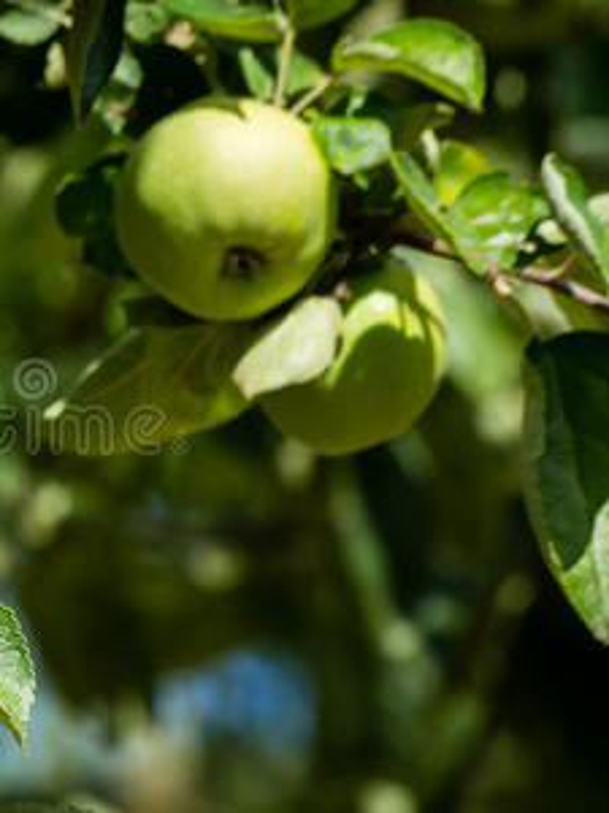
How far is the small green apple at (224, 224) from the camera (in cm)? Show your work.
Edges: (113, 210), (336, 210)
Real size ≈ 5.5 cm
Size in the image = 336 − 113 = 223 px
Focal length ≈ 5640 px
Depth = focal length × real size ÷ size in the image = 5640 × 5.5 ÷ 223 = 139.1 cm
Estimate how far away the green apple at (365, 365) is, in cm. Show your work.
Edges: (431, 285), (305, 447)
Real size ≈ 5.2 cm
Size in the image = √((431 − 305)² + (447 − 285)²) = 205 px
Depth = focal length × real size ÷ size in the image = 5640 × 5.2 ÷ 205 = 143.1 cm
